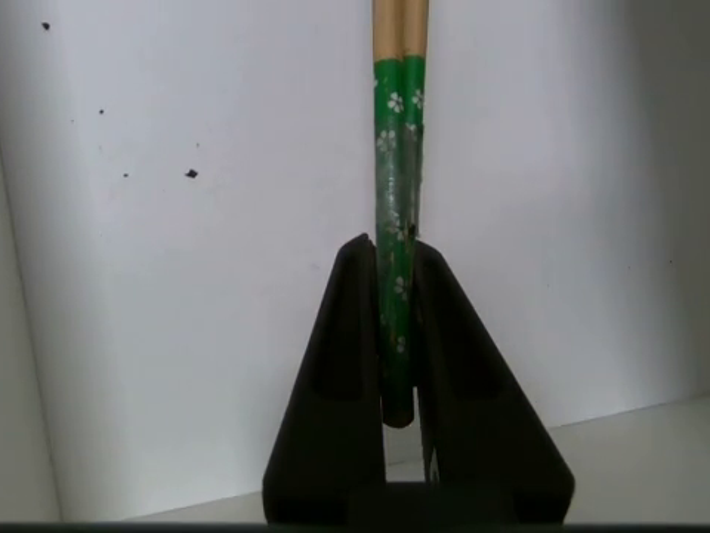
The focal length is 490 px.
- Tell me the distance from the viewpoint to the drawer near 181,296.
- 19.5 centimetres
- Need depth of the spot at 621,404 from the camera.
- 20.5 centimetres
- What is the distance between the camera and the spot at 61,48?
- 19.5 centimetres
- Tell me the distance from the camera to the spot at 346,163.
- 20.0 centimetres
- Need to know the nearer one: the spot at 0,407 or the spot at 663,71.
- The spot at 0,407
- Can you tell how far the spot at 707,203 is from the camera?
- 20.9 centimetres
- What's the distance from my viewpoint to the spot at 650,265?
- 20.7 centimetres
